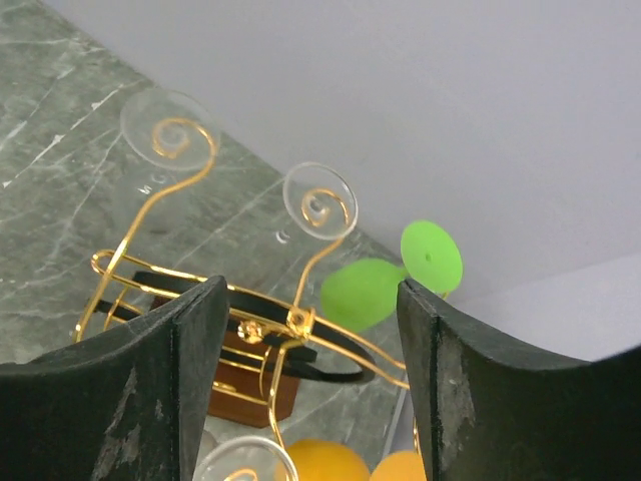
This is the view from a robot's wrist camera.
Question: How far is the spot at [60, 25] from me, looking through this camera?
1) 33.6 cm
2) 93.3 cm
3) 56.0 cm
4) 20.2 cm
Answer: 3

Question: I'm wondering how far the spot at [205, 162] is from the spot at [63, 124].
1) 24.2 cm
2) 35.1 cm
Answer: 2

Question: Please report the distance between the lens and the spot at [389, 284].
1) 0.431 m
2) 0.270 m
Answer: 1

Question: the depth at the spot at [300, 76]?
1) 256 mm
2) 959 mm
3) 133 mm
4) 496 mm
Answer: 4

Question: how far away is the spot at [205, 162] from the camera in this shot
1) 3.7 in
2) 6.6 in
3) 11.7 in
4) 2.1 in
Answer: 3

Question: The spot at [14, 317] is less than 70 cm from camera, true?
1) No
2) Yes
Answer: 2

